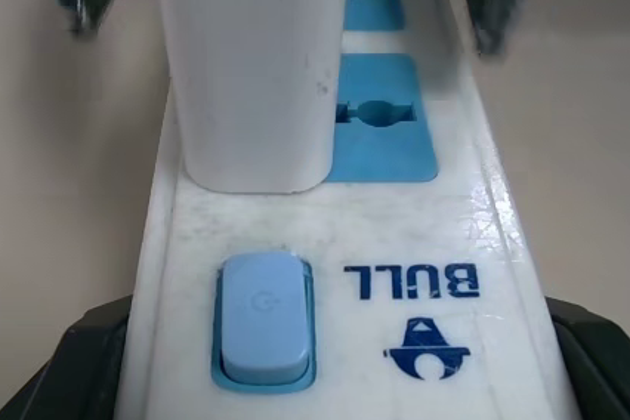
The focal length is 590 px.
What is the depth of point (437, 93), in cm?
10.2
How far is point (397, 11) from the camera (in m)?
0.116
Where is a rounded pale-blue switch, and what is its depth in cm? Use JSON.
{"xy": [263, 321], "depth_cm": 7.2}
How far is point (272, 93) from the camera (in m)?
0.075
